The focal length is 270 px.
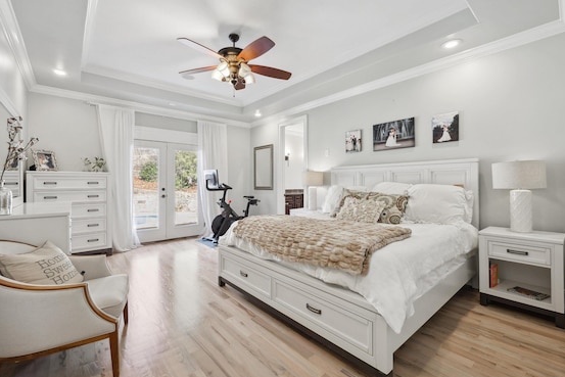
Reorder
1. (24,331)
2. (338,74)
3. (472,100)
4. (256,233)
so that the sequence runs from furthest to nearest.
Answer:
(338,74), (472,100), (256,233), (24,331)

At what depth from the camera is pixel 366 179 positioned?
13.0 feet

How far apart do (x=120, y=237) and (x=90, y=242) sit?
0.48 meters

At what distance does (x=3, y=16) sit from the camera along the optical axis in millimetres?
2249

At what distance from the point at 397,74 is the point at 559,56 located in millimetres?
1514

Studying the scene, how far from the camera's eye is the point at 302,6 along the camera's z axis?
2594mm

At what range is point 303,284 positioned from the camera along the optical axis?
6.71 ft

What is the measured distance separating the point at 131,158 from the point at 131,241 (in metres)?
1.45

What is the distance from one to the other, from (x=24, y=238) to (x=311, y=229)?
2225 mm

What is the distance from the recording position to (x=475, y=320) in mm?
2375

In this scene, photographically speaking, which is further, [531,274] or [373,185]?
[373,185]

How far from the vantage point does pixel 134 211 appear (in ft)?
15.9

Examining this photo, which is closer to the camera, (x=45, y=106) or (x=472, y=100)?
(x=472, y=100)

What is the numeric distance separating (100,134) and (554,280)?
5.90m

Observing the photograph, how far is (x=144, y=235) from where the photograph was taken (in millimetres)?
5038

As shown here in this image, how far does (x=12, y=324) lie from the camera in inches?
54.7

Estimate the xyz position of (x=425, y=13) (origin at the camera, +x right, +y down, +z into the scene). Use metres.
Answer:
(1.42, -1.74, 2.71)

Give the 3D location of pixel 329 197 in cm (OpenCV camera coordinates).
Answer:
(67, 13, 391)

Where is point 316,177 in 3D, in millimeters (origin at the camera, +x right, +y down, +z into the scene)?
(553, -187, 4503)

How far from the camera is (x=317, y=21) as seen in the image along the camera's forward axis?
112 inches

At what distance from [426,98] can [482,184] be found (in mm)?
1221

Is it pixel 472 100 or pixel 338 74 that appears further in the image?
pixel 338 74

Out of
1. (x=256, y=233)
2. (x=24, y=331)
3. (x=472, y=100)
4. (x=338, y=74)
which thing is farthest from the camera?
(x=338, y=74)
